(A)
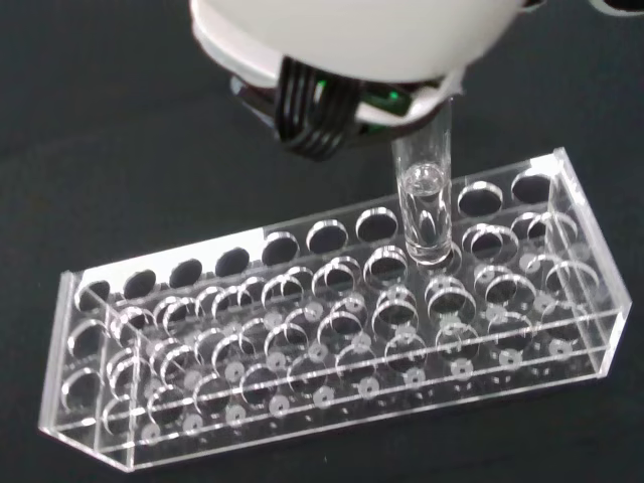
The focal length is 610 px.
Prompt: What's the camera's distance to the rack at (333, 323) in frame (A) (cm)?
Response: It's 33.4 centimeters away.

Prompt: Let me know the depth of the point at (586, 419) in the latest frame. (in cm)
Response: 28.6 centimeters.

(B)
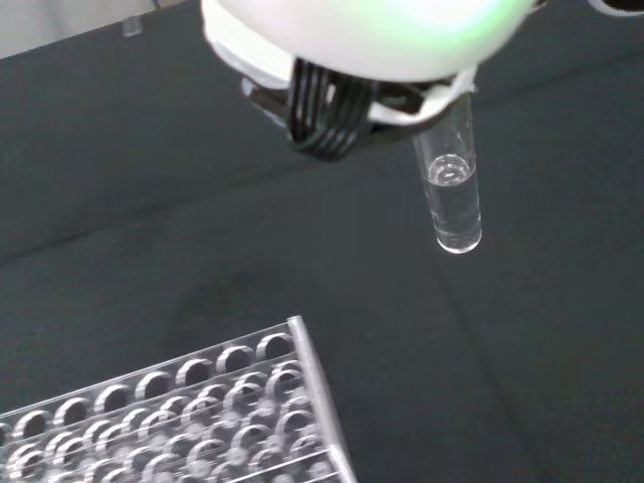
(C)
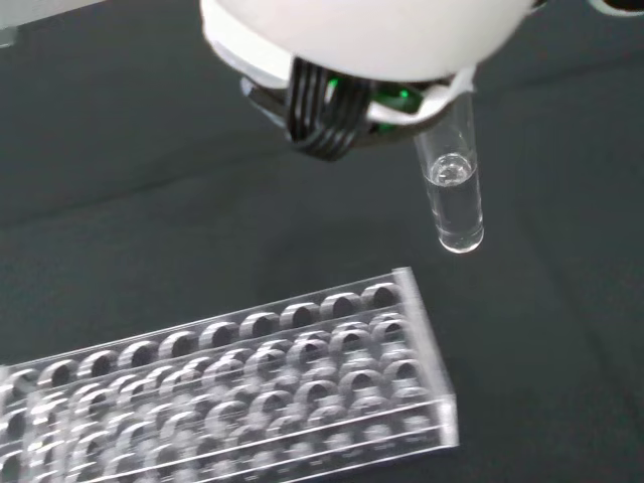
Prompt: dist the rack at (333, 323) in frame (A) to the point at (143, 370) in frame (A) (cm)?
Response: roughly 11.0 centimeters

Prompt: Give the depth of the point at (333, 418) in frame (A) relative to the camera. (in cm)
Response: It's about 31.1 centimeters away.

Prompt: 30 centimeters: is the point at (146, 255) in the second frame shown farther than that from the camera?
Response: Yes

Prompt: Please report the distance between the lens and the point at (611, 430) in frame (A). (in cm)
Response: Approximately 28.1 centimeters.

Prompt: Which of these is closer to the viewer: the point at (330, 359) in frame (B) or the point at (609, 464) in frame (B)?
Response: The point at (609, 464) in frame (B) is closest.

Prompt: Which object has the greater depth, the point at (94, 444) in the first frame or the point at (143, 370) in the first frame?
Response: The point at (143, 370) in the first frame is deeper.

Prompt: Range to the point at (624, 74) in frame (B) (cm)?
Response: 54.2 centimeters, roughly.

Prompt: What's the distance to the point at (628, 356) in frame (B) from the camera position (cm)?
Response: The camera is 38.7 centimeters from the point at (628, 356) in frame (B).

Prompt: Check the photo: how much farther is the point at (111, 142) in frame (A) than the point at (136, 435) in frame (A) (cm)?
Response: About 14.9 centimeters.

